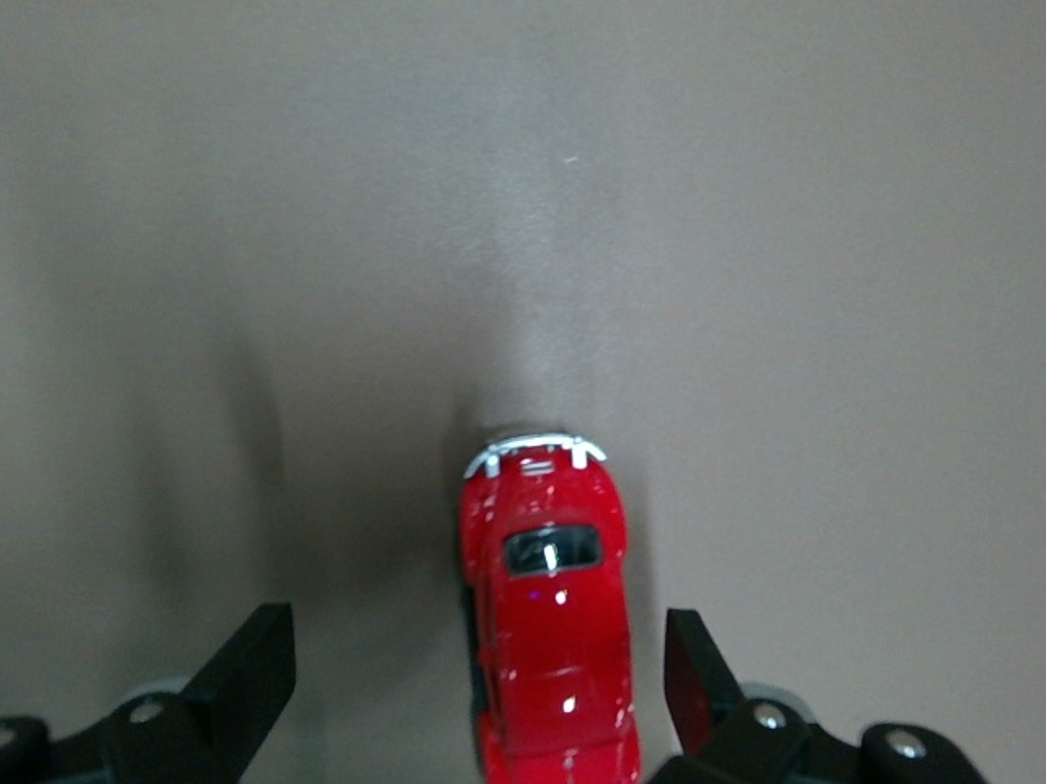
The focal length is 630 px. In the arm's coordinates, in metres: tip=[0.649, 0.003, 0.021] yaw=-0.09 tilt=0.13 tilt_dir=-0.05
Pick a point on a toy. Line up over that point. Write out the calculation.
Toy: pixel (551, 628)
Spot straight below the gripper: (485, 624)
Error right in the image ≈ 0.015 m
Error up in the image ≈ 0.005 m
Image right, in the arm's axes = (cos(yaw), sin(yaw)) = (cos(-0.09), sin(-0.09)) = (0.996, -0.090)
Image up, in the arm's axes = (-sin(yaw), cos(yaw)) = (0.090, 0.996)
Move = error right × image right + error up × image up = 0.015 × (0.996, -0.090) + 0.005 × (0.090, 0.996) = (0.015, 0.004) m
Goal = tip + move = (0.649, 0.003) + (0.015, 0.004) = (0.664, 0.007) m
Length of the move = √(0.015² + 0.004²) = 0.016 m
Lined up before moving (within 0.02 m)? 0.016 < 0.02, so yes
